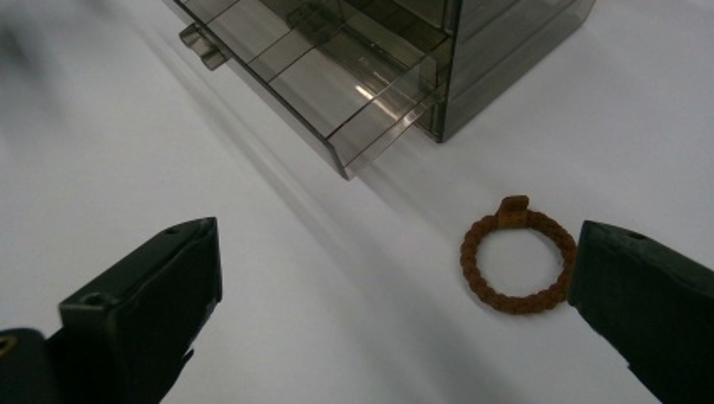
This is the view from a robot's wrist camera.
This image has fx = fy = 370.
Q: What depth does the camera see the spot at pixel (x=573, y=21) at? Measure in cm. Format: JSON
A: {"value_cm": 22.2}
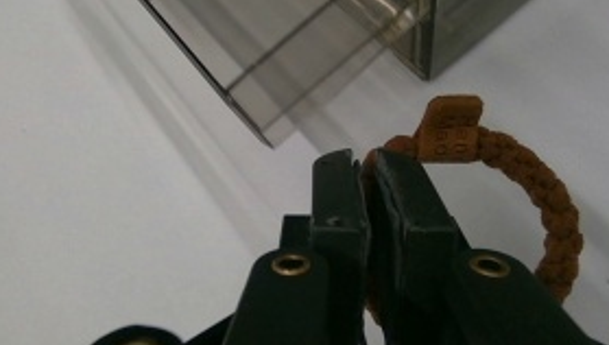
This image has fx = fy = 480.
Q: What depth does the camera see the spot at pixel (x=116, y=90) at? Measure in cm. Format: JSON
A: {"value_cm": 20.2}
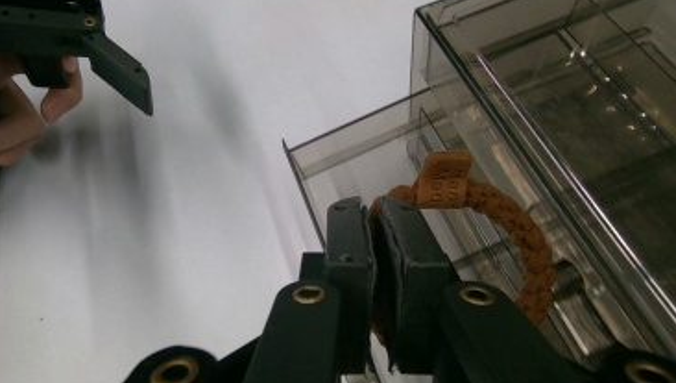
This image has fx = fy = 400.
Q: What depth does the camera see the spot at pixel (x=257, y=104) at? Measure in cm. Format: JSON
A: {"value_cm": 28.3}
